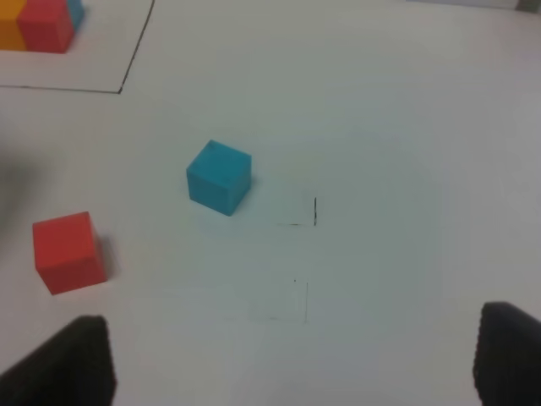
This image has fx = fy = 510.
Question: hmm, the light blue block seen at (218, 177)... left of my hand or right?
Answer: Left

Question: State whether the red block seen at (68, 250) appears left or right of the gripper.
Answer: Left

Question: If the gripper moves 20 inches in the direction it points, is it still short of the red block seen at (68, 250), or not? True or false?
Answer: False

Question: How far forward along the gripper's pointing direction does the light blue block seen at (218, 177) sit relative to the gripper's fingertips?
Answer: Roughly 29.5 centimetres

